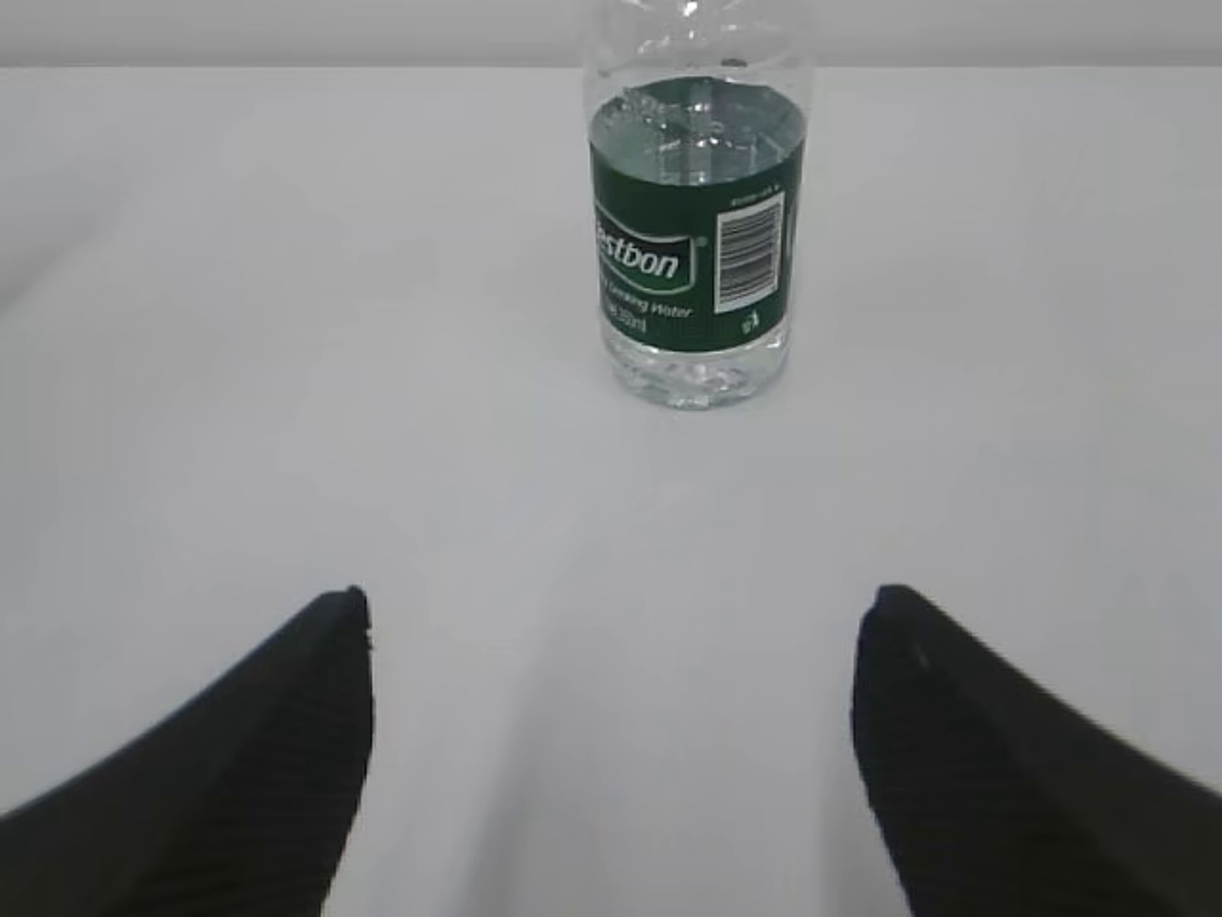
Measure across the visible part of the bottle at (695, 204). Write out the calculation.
True size: about 5.4 cm
Edge pixels: (594, 204), (797, 204)
Size in the image = 797 - 594 = 203 px
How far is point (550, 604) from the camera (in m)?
0.237
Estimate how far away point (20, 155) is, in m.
0.455
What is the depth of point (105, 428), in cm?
30.0
